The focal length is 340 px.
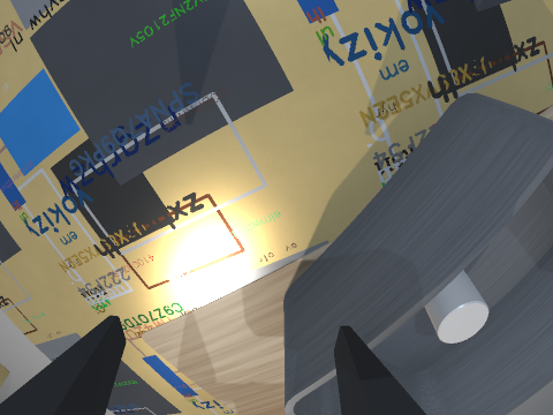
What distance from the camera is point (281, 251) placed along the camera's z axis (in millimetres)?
193

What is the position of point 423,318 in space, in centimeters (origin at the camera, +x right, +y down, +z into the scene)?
(10.5, 7.8, 21.6)

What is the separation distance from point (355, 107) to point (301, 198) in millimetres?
55

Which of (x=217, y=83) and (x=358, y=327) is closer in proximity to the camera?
(x=358, y=327)

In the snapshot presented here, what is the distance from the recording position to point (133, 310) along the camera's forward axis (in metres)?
0.216

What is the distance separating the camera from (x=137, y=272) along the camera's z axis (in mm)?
200

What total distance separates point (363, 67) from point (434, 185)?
6.3 cm

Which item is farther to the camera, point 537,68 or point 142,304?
point 142,304

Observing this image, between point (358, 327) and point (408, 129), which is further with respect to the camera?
point (408, 129)

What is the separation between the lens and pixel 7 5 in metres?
0.121

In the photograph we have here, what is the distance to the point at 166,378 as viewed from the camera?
253 mm

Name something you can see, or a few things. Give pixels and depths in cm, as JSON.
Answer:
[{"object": "bin", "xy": [437, 238], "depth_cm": 11.9}, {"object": "cylinder", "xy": [457, 310], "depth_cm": 16.0}]

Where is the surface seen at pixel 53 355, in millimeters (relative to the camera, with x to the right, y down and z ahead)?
(-208, 142, 249)

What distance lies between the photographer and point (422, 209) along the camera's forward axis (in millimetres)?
136

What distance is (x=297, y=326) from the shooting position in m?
0.169

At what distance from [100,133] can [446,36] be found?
185 millimetres

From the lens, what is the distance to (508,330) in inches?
7.87

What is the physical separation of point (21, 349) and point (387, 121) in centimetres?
231.3
